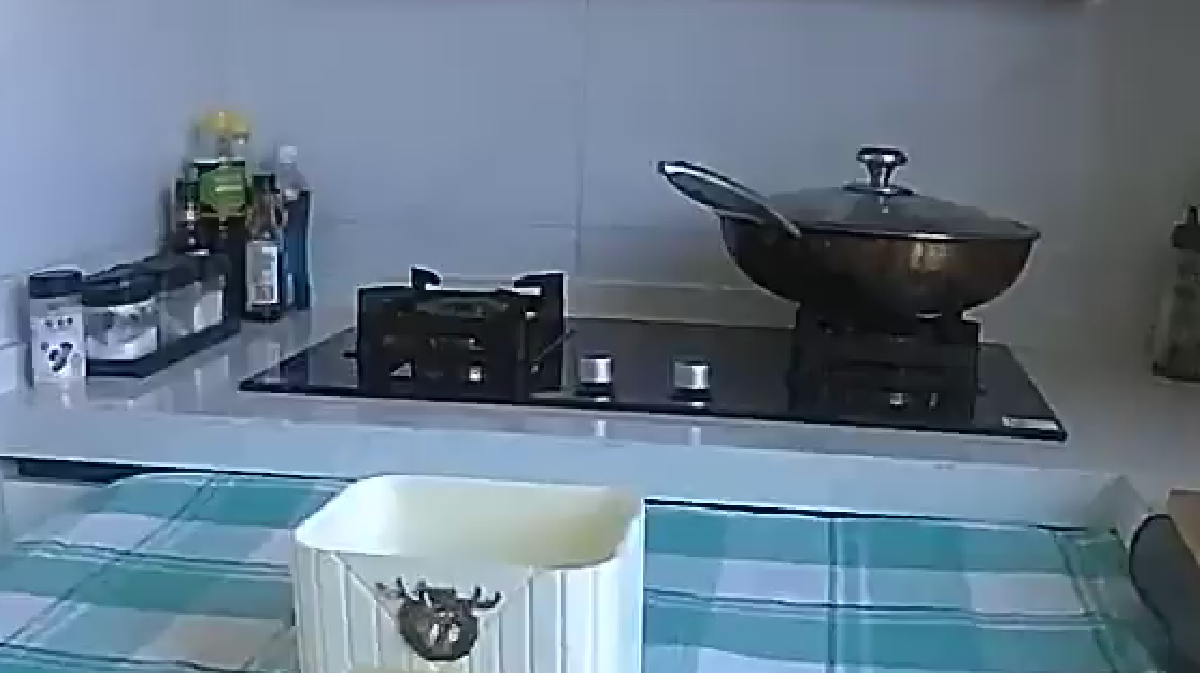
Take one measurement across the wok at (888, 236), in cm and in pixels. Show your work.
Actual size ≈ 29.7 cm
Edge pixels: (727, 248), (1029, 227)
Apparent size = √((1029 − 727)² + (248 − 227)²) = 303 px
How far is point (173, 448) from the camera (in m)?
1.071
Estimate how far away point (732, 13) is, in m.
1.496
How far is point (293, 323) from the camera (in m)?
1.476
